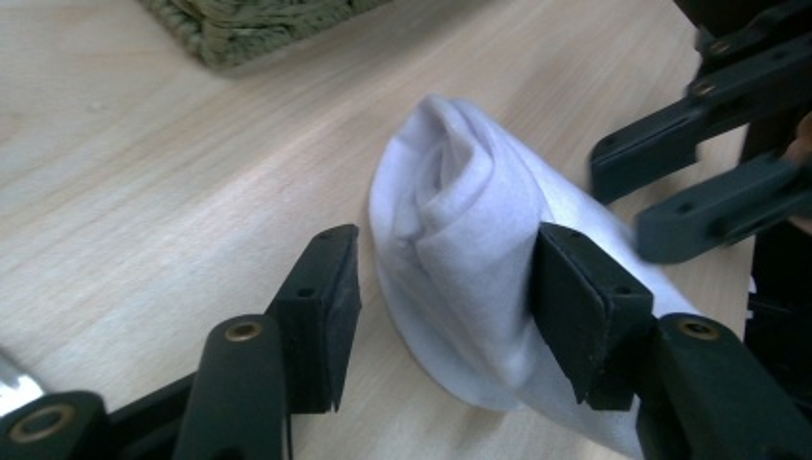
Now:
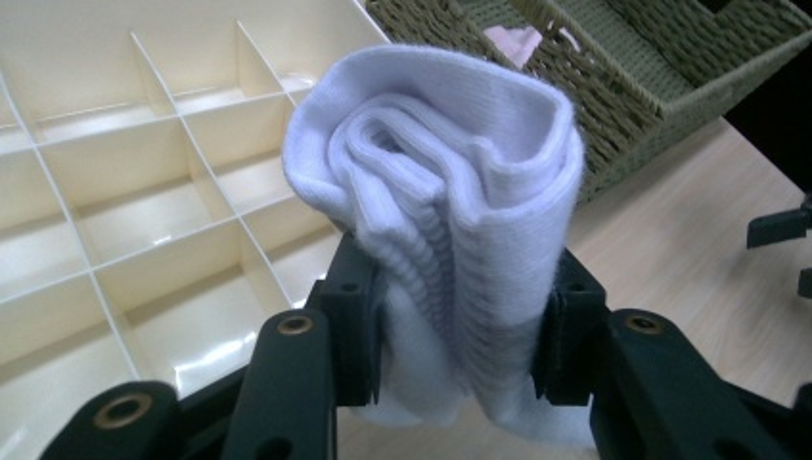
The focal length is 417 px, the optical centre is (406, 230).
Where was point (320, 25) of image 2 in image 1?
out of view
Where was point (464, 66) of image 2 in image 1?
moved
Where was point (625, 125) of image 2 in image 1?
out of view
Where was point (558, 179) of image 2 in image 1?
moved
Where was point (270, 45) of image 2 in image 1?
out of view
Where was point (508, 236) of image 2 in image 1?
moved
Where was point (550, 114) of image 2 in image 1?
moved
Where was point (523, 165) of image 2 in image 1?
moved
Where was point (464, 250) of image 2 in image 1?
moved
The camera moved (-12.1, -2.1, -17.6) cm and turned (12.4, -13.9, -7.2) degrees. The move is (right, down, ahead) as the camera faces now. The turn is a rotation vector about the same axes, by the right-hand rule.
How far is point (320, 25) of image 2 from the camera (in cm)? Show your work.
Match in image 1: out of view, so can't triangulate
Depth by eye ≈ 26.9 cm
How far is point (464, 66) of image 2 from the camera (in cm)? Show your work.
Match in image 1: it moved, so can't triangulate
Depth by eye ≈ 7.5 cm
